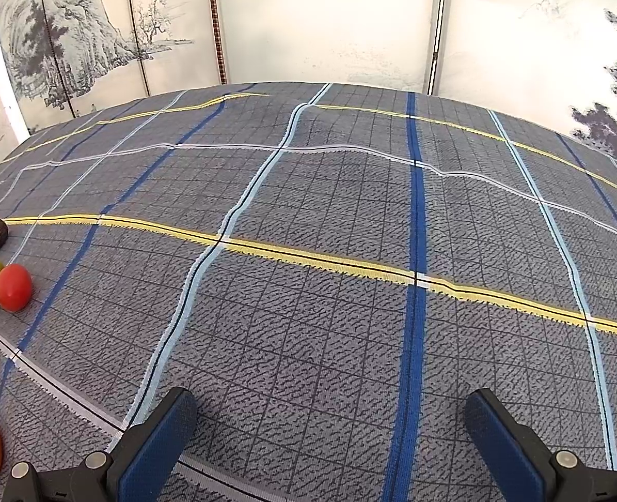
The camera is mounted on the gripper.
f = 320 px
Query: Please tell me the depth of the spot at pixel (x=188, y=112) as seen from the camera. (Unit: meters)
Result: 0.34
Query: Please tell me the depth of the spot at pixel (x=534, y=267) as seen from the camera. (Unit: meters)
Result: 0.15
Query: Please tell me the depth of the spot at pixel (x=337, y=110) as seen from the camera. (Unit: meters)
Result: 0.30
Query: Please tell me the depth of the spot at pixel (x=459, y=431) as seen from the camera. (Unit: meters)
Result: 0.09
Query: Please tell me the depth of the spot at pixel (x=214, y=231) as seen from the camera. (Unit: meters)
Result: 0.18
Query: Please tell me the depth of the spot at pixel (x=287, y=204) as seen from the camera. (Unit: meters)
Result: 0.19
